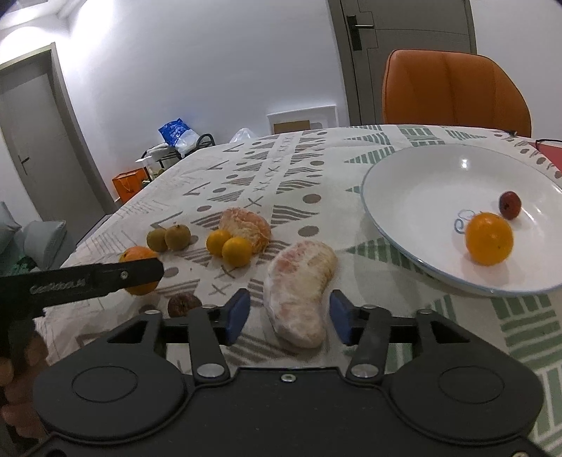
Between the spot at x=240, y=160 and the spot at x=405, y=161, the lens is nearest to the spot at x=405, y=161.
Of the spot at x=411, y=126 and the spot at x=277, y=29, the one farther from the camera is the spot at x=277, y=29.
For the spot at x=206, y=346 versus the spot at x=411, y=236, closer to the camera is the spot at x=206, y=346.
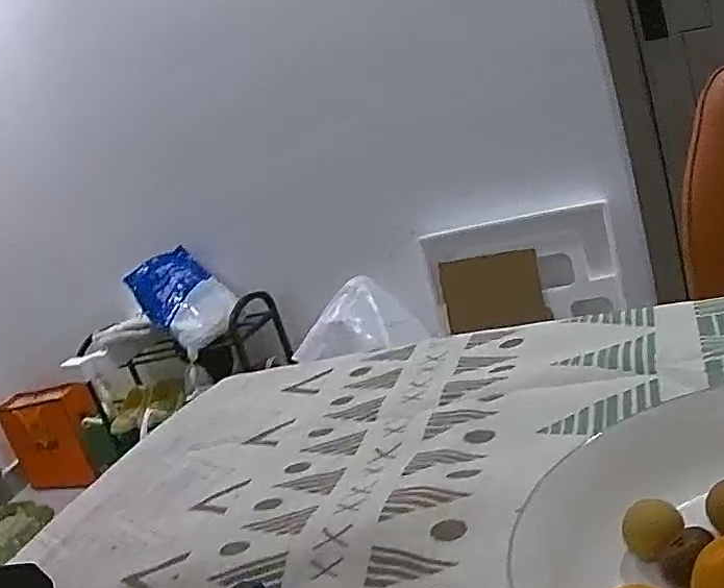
Between the spot at x=18, y=245 and the spot at x=320, y=73, the lens is nearest to the spot at x=320, y=73.
Of the spot at x=334, y=63 and the spot at x=92, y=147, the one farther from the camera is the spot at x=92, y=147.
For the spot at x=658, y=435 versus the spot at x=226, y=70, closer to the camera is the spot at x=658, y=435.
